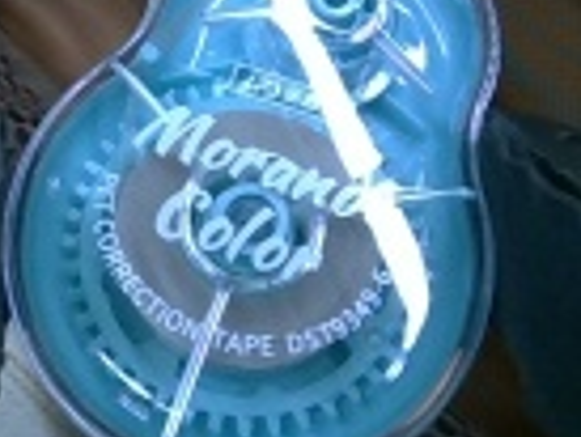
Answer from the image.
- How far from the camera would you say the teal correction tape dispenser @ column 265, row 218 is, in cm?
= 8.0
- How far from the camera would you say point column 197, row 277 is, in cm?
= 7.9
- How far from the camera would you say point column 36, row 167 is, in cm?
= 8.2
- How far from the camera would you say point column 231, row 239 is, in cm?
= 7.9
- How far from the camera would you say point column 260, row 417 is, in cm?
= 8.1
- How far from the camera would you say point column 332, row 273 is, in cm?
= 8.2
